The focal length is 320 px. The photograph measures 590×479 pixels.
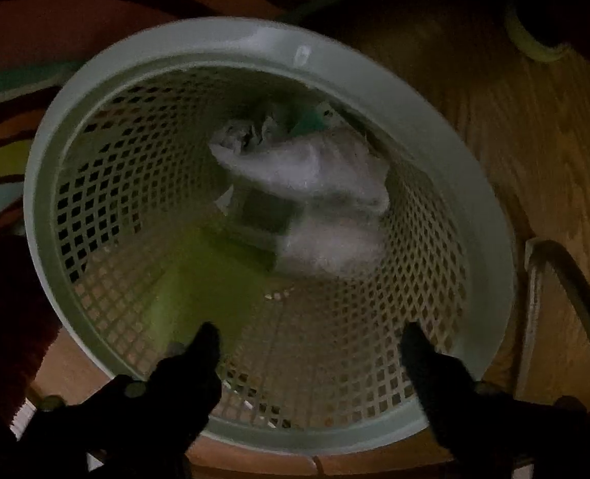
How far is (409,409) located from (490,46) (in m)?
0.302

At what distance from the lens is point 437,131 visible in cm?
7.3

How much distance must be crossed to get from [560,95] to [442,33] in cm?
13.4

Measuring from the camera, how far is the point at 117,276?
0.611 feet

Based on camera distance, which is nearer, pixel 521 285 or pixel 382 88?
pixel 382 88

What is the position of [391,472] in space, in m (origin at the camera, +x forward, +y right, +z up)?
(0.558, 0.217, -0.541)

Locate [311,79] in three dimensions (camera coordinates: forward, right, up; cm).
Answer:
(7.7, 0.4, 4.3)

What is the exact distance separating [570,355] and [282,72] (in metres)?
0.518

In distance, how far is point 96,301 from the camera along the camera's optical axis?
170mm

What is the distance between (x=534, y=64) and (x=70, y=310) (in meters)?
0.415

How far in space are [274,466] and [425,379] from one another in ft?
2.596

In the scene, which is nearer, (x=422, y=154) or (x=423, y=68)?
(x=422, y=154)

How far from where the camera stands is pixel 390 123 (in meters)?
0.076

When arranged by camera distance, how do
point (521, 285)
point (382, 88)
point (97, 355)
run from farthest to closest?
1. point (521, 285)
2. point (97, 355)
3. point (382, 88)

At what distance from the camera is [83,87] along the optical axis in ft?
0.269

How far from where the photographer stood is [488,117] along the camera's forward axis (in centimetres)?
23.6

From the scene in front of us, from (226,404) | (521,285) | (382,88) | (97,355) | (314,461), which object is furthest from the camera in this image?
(314,461)

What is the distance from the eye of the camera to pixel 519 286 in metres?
0.301

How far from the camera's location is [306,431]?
19.4 centimetres

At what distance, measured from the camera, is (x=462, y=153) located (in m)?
0.074

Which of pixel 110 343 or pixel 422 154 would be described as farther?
pixel 110 343

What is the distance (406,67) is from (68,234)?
0.932 feet

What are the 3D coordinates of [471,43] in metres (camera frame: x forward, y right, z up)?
(0.209, 0.155, 0.178)
